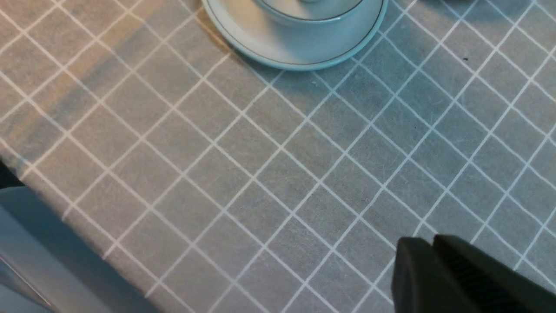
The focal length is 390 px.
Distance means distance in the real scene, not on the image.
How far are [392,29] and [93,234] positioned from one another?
34.0 cm

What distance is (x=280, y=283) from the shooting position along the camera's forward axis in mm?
345

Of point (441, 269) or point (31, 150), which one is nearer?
point (441, 269)

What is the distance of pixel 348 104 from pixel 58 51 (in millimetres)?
267

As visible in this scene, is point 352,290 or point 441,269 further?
point 352,290

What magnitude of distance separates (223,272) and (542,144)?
34.2 centimetres

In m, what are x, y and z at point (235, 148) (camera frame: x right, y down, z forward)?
(-0.045, -0.014, 0.359)

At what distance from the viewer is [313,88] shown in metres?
0.38

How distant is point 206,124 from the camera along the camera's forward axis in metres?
0.36

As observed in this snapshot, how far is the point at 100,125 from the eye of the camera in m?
0.34

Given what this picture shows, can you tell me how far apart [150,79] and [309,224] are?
0.640 feet

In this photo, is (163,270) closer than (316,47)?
Yes

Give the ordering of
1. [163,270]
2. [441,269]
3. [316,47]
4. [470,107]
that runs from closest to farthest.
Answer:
[441,269] → [163,270] → [316,47] → [470,107]

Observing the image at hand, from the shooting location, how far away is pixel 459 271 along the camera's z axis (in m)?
0.09

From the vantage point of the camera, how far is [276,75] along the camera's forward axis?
14.80 inches

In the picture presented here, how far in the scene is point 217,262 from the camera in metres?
0.34

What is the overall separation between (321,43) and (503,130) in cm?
20.4

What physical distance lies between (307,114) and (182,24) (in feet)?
0.47

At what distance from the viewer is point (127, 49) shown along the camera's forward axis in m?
0.36

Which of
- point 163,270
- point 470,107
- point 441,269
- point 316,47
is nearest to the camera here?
point 441,269

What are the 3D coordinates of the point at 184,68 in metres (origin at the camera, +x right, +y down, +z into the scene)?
(-0.093, -0.088, 0.364)

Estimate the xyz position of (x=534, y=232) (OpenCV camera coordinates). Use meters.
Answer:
(0.243, 0.068, 0.386)

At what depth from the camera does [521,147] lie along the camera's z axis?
400 mm
